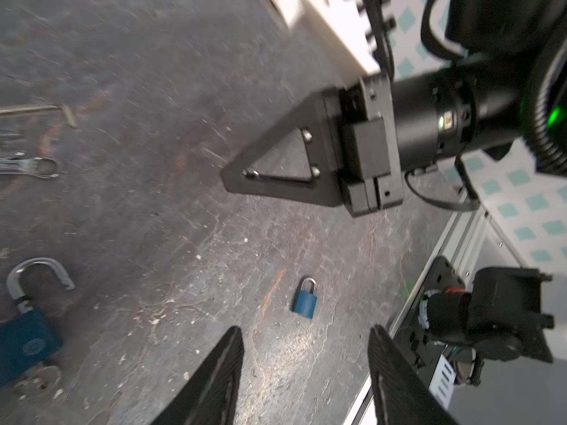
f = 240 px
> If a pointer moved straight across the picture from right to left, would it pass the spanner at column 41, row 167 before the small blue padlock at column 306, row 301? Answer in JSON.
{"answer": "no"}
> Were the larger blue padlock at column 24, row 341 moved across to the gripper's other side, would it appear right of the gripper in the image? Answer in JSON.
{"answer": "yes"}
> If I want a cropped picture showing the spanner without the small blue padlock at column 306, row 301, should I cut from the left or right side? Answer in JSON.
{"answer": "right"}
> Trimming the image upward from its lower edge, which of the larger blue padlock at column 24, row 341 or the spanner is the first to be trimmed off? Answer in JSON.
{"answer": "the larger blue padlock"}
